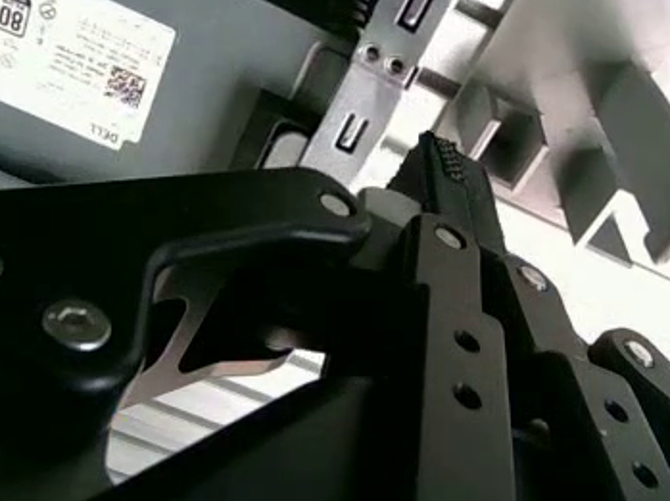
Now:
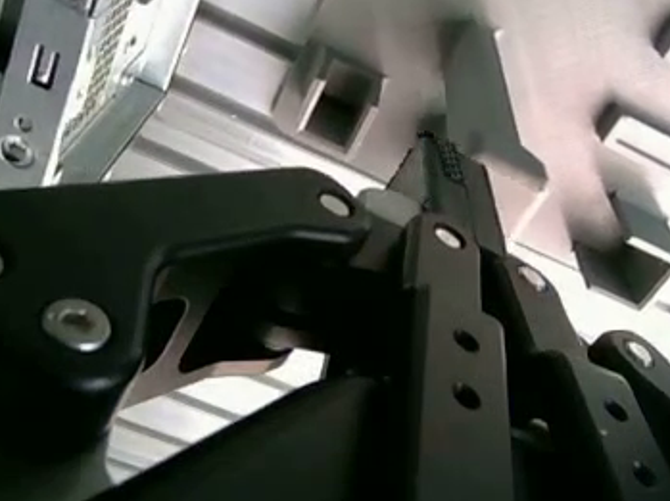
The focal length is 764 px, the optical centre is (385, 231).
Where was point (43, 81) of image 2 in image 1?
[346, 145]
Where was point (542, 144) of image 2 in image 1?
out of view
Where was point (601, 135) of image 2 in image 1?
out of view
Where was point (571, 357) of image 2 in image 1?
on the gripper
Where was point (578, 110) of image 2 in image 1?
out of view
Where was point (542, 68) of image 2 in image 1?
out of view
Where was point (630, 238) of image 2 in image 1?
out of view
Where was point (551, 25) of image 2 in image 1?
out of view
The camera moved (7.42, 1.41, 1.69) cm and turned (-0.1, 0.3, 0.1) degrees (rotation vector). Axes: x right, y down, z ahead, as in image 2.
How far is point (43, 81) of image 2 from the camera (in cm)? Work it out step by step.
Match in image 1: (346, 145)
Lens distortion: small
Corrected for the turn = (346, 145) rotated by (0.1, -0.3, -0.1) degrees = (342, 144)
Shift in x = 342 - 43 = 299 px
Pixels from centre = 342 - 385 = -43 px
Depth = (focal length * move right - pixels from centre * move ahead) / shift = (764 * 7.42 - (-43) * 1.69) / 299 = (5668.88 - (-72.67)) / 299 = 5741.55 / 299 = 19.2 cm
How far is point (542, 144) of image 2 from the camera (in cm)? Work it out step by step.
Match in image 1: out of view, so can't triangulate
Depth by eye ≈ 37.2 cm
